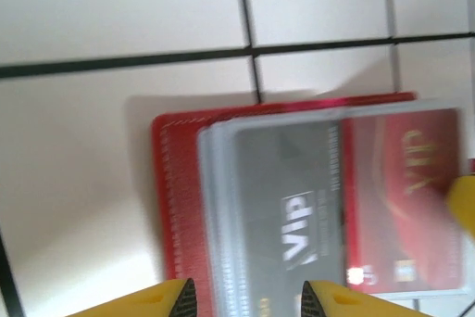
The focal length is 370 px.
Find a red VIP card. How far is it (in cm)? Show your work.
Pixel: (403, 161)
Edge pixels: (401, 106), (409, 296)
Size in the image = √((409 − 401)² + (296 − 106)²) = 190 px
Actual size ≈ 8.8 cm
Depth = focal length × actual size / size in the image = 370 × 8.8 / 190 = 17.1 cm
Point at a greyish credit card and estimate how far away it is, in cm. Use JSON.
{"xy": [287, 163], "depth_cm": 14.4}
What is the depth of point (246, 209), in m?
0.135
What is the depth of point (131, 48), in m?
0.120
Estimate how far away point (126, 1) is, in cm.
11.8
